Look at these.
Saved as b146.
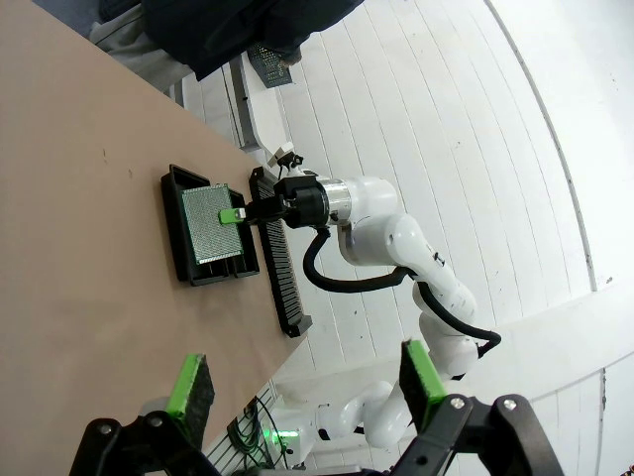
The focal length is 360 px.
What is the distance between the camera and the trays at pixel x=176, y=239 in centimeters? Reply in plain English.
Judging by eye, the trays at pixel x=176, y=239 are 51.0 cm from the camera.
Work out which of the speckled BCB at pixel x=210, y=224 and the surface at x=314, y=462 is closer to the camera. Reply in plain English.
Depth-wise, of the speckled BCB at pixel x=210, y=224 and the surface at x=314, y=462, the nearer is the speckled BCB at pixel x=210, y=224.
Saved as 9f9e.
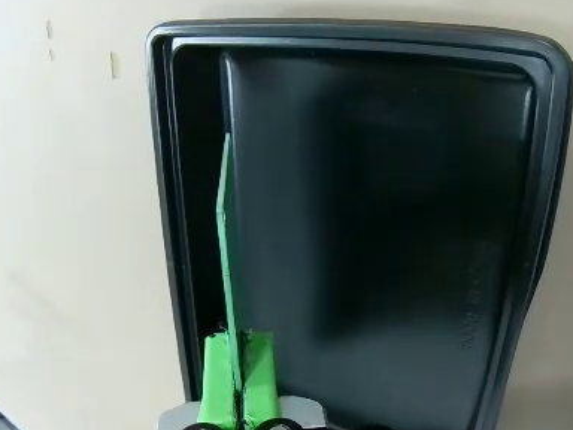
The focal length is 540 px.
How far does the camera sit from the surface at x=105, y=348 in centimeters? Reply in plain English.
The camera sees the surface at x=105, y=348 at a depth of 33.3 cm.
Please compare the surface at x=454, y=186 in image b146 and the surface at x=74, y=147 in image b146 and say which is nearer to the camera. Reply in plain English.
Between the surface at x=454, y=186 in image b146 and the surface at x=74, y=147 in image b146, the one that comes first in depth is the surface at x=74, y=147 in image b146.
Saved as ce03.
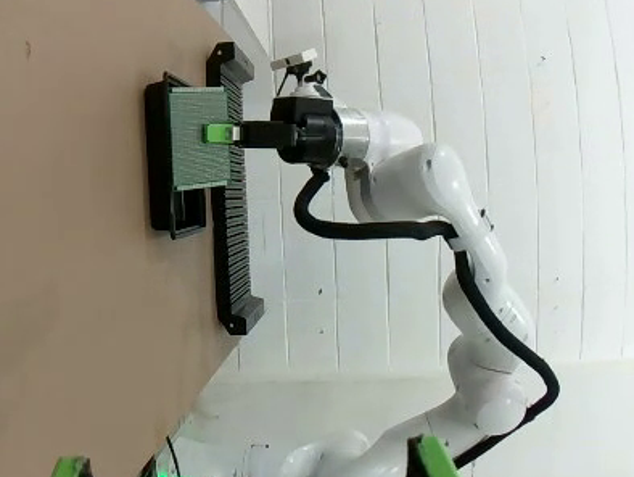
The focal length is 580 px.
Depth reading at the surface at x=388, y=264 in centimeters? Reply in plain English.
The photo places the surface at x=388, y=264 at a depth of 207.5 cm.
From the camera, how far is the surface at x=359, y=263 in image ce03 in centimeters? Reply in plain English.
Relative to the camera, the surface at x=359, y=263 in image ce03 sits at a depth of 208.3 cm.
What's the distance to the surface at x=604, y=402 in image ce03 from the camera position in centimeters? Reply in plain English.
The surface at x=604, y=402 in image ce03 appears at a camera distance of 200.0 cm.
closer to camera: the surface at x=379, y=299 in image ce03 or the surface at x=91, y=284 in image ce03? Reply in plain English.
From the camera's viewpoint, the closer of the surface at x=379, y=299 in image ce03 and the surface at x=91, y=284 in image ce03 is the surface at x=91, y=284 in image ce03.
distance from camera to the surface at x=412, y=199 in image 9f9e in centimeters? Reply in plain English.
Judging by eye, the surface at x=412, y=199 in image 9f9e is 17.5 cm from the camera.
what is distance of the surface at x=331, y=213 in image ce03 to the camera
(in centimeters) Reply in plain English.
The depth at the surface at x=331, y=213 in image ce03 is 208.9 cm.
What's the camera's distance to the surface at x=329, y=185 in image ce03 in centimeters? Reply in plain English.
Measured from the camera, the surface at x=329, y=185 in image ce03 is 209.0 cm away.
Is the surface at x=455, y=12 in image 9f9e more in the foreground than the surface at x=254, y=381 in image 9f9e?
no
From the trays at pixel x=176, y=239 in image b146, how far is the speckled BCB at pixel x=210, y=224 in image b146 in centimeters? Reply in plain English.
Between the trays at pixel x=176, y=239 in image b146 and the speckled BCB at pixel x=210, y=224 in image b146, the distance is 5.9 cm.
